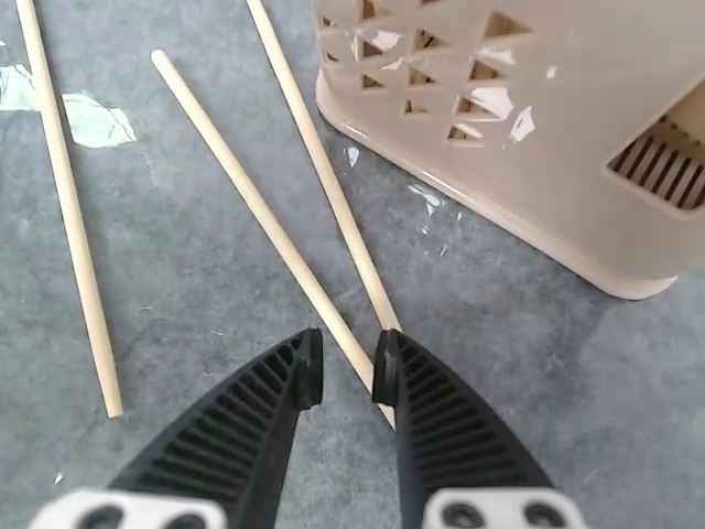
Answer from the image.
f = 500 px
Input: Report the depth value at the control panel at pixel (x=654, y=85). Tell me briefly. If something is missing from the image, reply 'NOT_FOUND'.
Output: NOT_FOUND
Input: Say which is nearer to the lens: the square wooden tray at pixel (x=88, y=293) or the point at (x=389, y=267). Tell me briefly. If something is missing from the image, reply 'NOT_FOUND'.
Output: NOT_FOUND
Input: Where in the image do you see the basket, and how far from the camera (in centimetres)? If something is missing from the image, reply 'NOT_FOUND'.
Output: (x=529, y=144), 12.8 centimetres
